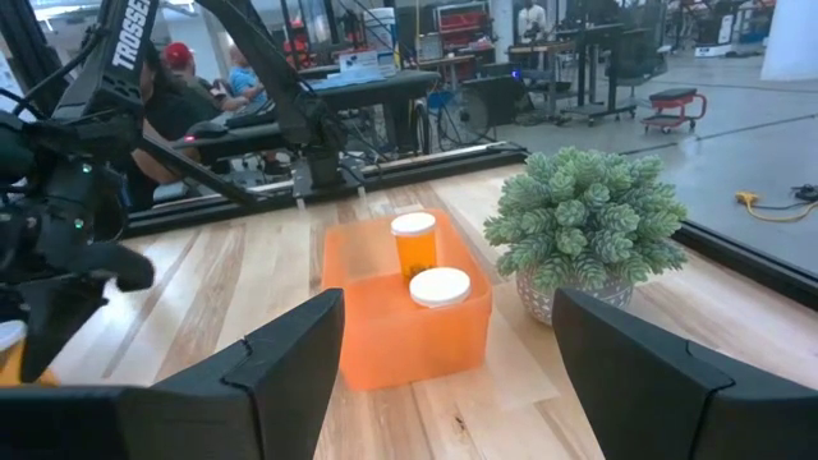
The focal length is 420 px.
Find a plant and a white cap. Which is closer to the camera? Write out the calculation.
Plant: pixel (586, 222), depth ~ 29.9 cm
White cap: pixel (439, 285), depth ~ 32.9 cm
Compare the depths: 29.9 < 32.9
Closer to the camera: plant
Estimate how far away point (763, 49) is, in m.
3.697
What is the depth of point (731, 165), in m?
2.841
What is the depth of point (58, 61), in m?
0.595
